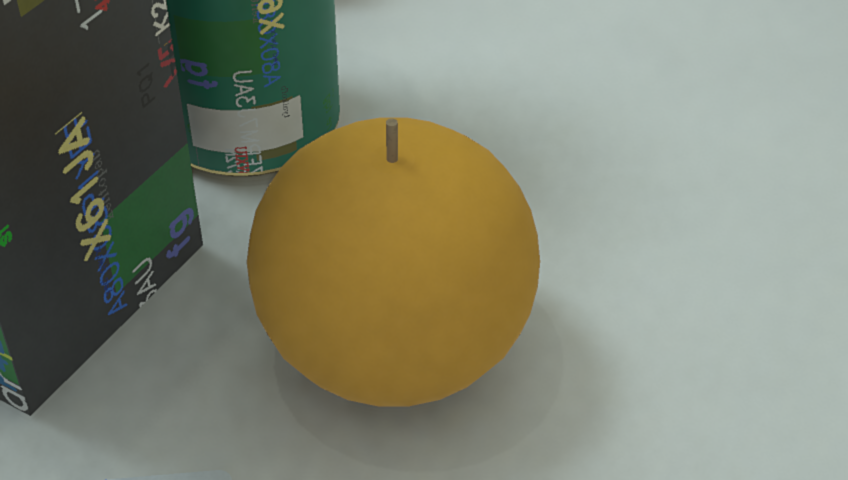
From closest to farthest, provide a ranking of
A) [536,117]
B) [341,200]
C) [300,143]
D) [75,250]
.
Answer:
[341,200] < [75,250] < [300,143] < [536,117]

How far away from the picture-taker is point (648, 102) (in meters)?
0.400

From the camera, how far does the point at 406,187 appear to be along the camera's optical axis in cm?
28.1

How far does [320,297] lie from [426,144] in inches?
1.63

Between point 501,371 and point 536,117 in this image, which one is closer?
point 501,371

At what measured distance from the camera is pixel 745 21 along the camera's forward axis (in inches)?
16.93

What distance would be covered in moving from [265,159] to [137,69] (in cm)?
7.1

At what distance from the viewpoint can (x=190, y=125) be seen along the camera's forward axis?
36.0 cm

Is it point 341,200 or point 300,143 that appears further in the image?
point 300,143

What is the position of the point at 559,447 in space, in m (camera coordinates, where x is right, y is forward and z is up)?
(0.031, 0.308, -0.048)

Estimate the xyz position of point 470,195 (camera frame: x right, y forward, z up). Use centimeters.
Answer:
(1.0, 28.4, 0.9)

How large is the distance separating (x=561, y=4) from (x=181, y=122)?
6.32 inches

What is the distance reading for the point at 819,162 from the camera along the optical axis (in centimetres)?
38.0

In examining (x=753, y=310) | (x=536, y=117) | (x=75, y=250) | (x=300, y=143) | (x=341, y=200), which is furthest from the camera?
(x=536, y=117)

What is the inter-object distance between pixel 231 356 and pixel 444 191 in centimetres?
7.9

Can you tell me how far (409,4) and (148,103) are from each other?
147mm

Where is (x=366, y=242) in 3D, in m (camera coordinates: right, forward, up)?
(-0.012, 0.276, -0.001)

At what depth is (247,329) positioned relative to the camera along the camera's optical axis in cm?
33.4

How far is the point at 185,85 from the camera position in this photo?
35.1cm

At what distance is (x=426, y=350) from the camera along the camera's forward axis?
28.1cm

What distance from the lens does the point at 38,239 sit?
0.956 feet

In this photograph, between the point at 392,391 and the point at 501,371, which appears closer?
the point at 392,391

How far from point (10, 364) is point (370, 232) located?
91mm
